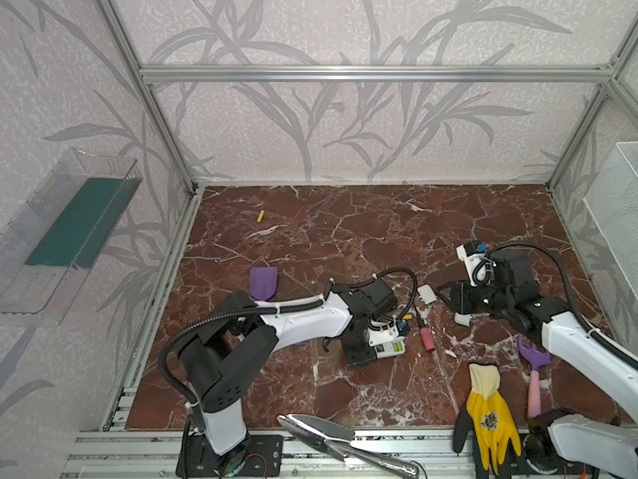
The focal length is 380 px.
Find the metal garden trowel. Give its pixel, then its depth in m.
(339, 441), 0.785 m
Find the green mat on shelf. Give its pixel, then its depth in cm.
(89, 221), 66.4 cm
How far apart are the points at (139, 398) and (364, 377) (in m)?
0.50
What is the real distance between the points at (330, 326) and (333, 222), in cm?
56.1
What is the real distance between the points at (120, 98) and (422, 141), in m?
0.82
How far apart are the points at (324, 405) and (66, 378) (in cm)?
52.1
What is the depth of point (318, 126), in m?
1.13
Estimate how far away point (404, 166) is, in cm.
124.5
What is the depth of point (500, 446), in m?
0.73
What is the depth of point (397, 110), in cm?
109.0
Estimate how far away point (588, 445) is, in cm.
57.0
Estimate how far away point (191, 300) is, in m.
0.98
